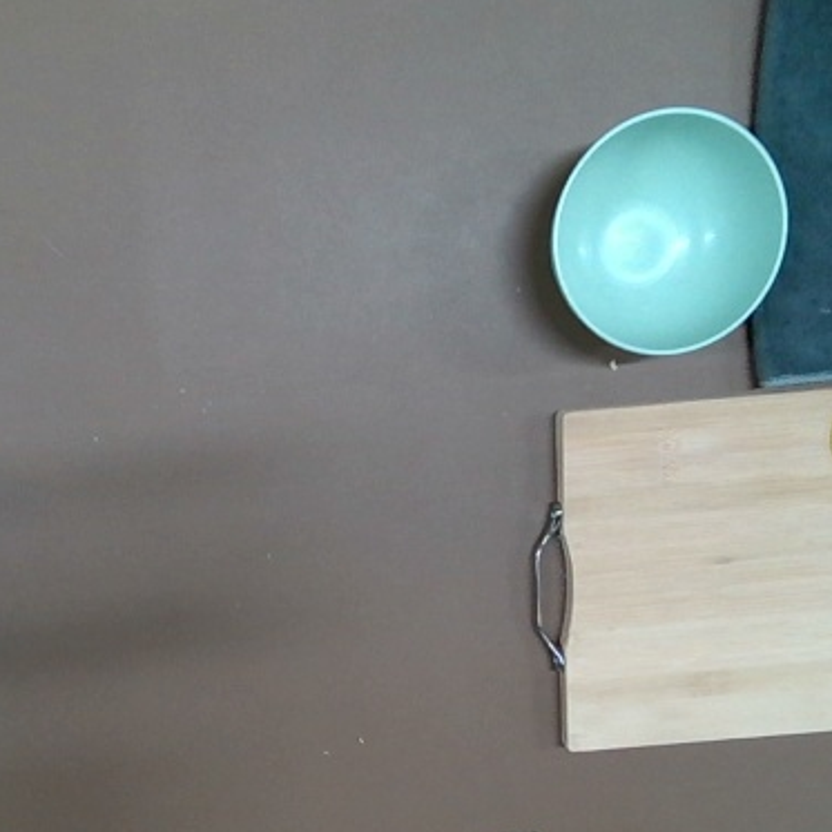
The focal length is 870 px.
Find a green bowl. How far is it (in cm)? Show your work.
Position in the image: (670, 219)
Opposite edges: (669, 110), (669, 353)
Apparent size = 353 - 110 = 243 px
Real size: about 13.4 cm
Distance = focal length * real size / apparent size = 870 * 13.4 / 243 = 48.0 cm
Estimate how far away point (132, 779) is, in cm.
61.5
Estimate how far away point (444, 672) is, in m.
0.597
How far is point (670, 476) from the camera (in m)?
0.555
